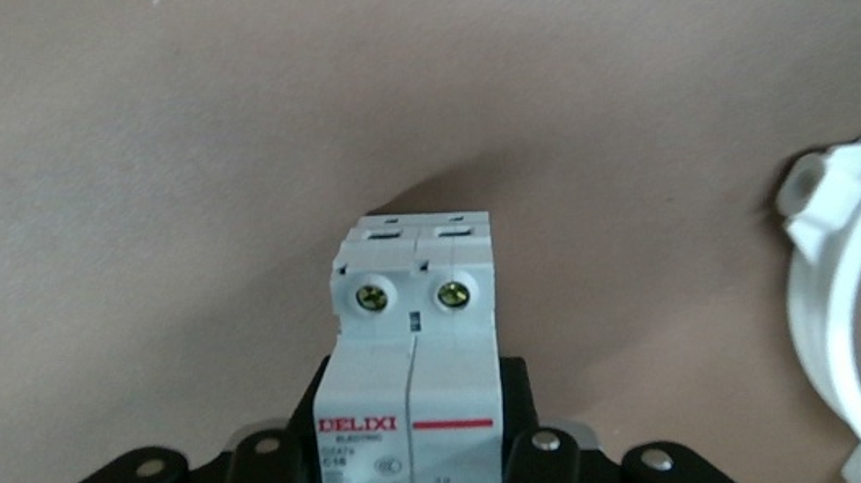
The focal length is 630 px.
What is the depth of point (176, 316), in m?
0.18
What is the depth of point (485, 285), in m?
0.14
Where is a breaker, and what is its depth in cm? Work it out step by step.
Pixel: (407, 410)
Opposite edges: (323, 379), (498, 379)
Apparent size = 498 - 323 = 175 px
Physical size ≈ 3.5 cm
Distance from the camera = focal length × physical size / apparent size = 630 × 3.5 / 175 = 12.6 cm
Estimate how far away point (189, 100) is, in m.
0.17
